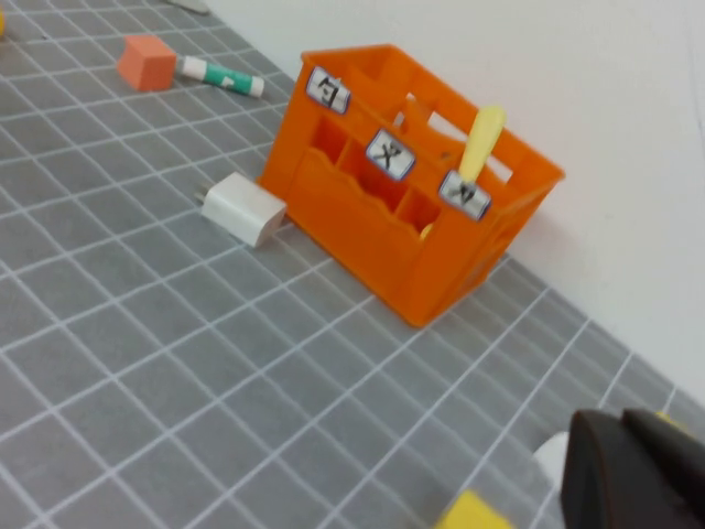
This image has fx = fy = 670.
If a horizontal line sweeps up the photo from its bottom edge, which would it touch first, the yellow handle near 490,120 or the white block near 236,203? Answer in JSON.
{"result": "the white block"}
Suppose the frame were flipped horizontally; would the yellow handle then be rightward of the white block near 236,203? Answer in JSON.
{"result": "no"}
On a mirror-reversed display of this view, which side of the white block near 236,203 would the yellow handle show up on, left or right? Answer in JSON.
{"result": "left"}
Suppose the wrist-camera picture is spun 180 degrees. Of the yellow handle or the white block near 236,203, which ends up closer to the image's bottom? Answer in JSON.
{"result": "the yellow handle"}
